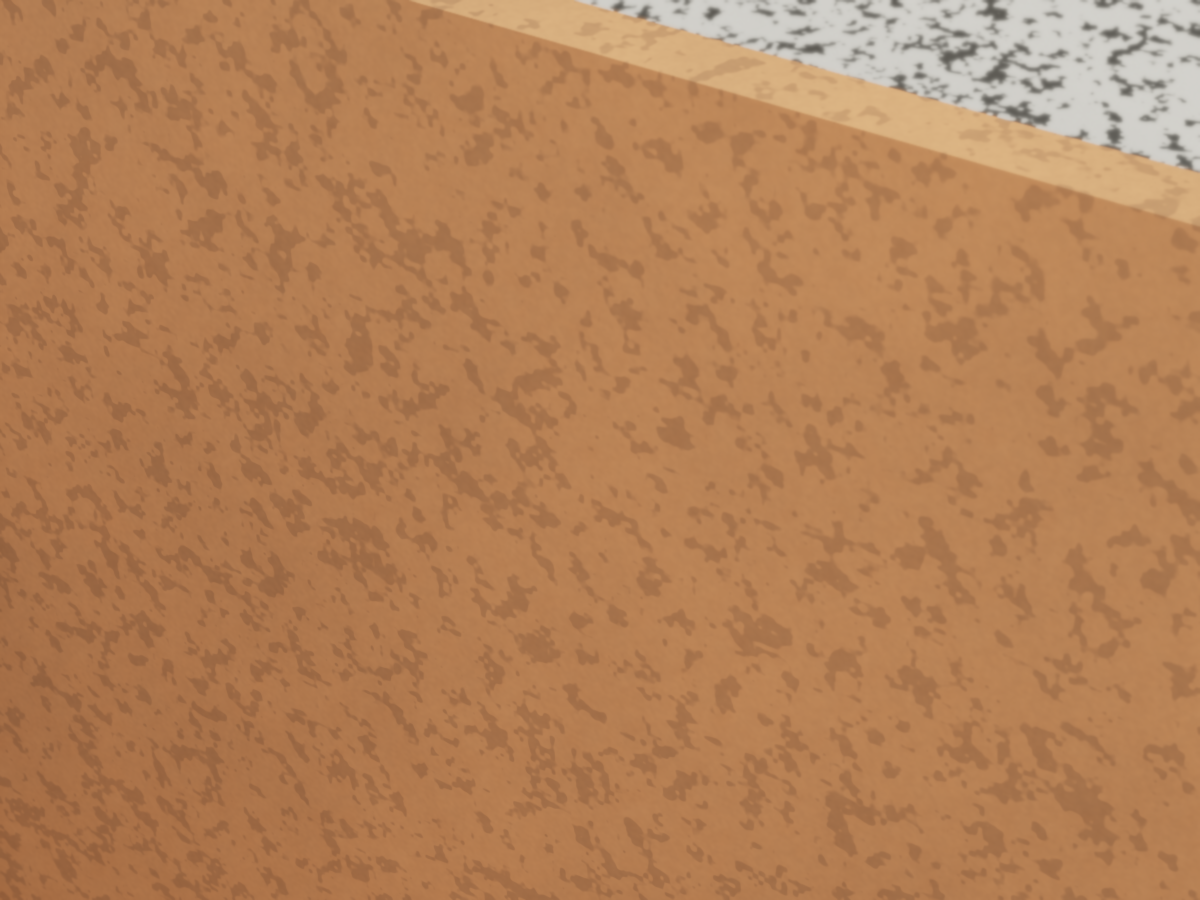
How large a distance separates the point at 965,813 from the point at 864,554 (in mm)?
29

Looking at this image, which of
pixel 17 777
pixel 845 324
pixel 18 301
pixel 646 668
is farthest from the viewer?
pixel 17 777

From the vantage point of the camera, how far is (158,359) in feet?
0.942

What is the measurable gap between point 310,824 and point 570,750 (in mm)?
48

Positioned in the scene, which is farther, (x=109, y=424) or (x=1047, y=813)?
(x=109, y=424)

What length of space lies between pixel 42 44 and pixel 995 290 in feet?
0.350

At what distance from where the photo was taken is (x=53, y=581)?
1.052ft

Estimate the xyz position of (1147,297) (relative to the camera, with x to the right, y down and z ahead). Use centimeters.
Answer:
(4.3, -1.2, 21.1)

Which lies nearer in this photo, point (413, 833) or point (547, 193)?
point (547, 193)

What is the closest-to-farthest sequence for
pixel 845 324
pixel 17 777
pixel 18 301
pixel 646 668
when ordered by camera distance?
pixel 845 324, pixel 646 668, pixel 18 301, pixel 17 777

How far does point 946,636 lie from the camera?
242 millimetres

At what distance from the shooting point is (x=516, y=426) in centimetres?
26.0

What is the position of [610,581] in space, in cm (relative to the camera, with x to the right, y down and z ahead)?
(0.1, 1.3, 26.4)

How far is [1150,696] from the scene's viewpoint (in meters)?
0.232

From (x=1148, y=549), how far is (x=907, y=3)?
15.94 inches

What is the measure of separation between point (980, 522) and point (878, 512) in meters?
0.010

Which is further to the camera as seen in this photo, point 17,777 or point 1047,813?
point 17,777

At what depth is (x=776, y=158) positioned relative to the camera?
0.225 m

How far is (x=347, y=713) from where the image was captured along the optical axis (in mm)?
301

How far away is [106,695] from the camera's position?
327mm

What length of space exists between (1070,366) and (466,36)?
0.062 meters

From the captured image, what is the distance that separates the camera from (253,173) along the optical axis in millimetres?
263

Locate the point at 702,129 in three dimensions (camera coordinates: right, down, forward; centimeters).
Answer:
(0.9, -2.7, 22.8)
